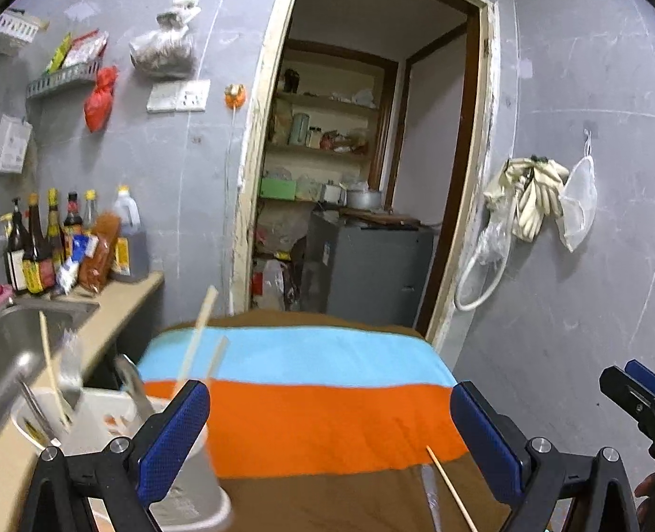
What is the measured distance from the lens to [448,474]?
0.263 metres

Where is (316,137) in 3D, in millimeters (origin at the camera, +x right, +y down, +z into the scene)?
(-78, -938, 1966)

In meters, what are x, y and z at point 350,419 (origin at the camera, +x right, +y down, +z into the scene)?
(0.030, 0.200, 0.345)

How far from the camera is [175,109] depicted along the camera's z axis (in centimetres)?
62.0

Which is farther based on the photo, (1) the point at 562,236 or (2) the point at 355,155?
(2) the point at 355,155

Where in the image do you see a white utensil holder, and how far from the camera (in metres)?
(98,416), 0.172 metres

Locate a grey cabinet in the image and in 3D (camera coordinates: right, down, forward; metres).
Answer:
(368, 268), at (0.180, 0.008, 1.276)

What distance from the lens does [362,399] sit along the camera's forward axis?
387 millimetres

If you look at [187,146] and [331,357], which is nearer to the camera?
[331,357]

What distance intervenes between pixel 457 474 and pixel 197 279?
0.774m

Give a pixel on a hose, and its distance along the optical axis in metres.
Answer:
[472,305], 0.880 metres

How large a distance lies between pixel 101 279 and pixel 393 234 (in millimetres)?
1115

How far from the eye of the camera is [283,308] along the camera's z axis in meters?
1.824

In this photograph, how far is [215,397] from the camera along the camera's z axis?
0.334m

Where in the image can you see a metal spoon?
[437,528]

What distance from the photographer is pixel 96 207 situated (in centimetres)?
64.0

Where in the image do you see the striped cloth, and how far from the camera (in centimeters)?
[315,419], 33.4 centimeters

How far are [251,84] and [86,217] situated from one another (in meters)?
0.590

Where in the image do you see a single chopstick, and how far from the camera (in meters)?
[456, 499], 0.222 meters

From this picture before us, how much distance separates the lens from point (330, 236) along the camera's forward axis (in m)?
1.279

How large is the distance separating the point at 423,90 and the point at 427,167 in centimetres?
56.7

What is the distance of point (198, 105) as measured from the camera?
24.91 inches

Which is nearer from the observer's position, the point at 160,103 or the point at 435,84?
the point at 160,103
